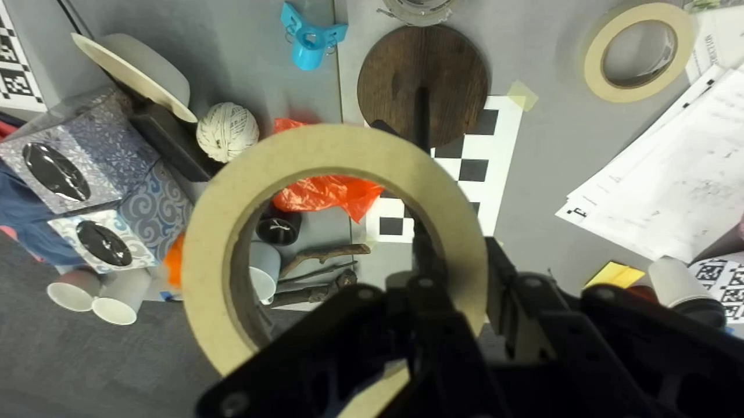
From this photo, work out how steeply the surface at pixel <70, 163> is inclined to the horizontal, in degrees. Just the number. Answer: 1
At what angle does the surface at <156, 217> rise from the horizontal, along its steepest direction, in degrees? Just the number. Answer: 86
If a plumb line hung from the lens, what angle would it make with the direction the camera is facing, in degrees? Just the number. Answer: 39
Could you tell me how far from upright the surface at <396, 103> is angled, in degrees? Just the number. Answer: 88
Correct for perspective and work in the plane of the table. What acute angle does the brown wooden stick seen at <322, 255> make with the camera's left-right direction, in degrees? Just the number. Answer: 23
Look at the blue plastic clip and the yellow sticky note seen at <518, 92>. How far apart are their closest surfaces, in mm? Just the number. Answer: 226
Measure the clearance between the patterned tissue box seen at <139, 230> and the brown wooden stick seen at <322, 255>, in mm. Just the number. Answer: 187
